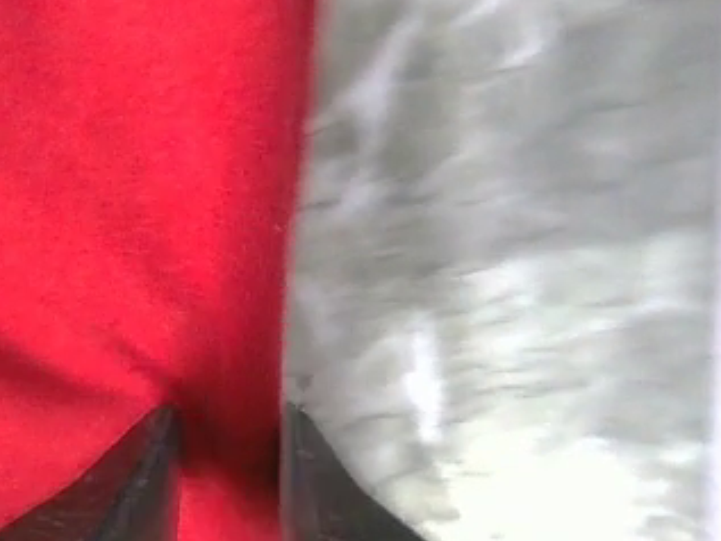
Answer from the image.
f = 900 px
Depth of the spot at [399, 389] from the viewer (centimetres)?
Approx. 18.9 cm
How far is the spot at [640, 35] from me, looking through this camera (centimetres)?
Approx. 16.1 cm
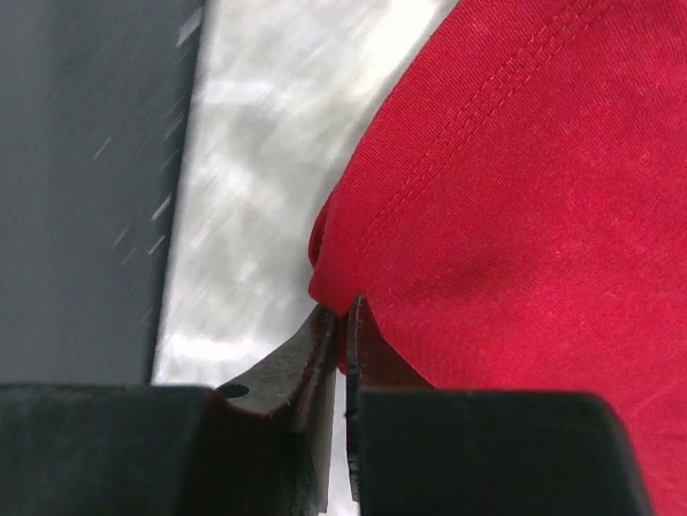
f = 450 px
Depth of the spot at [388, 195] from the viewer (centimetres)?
Approx. 13.3 cm
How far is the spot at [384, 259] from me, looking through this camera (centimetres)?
Approx. 14.1 cm
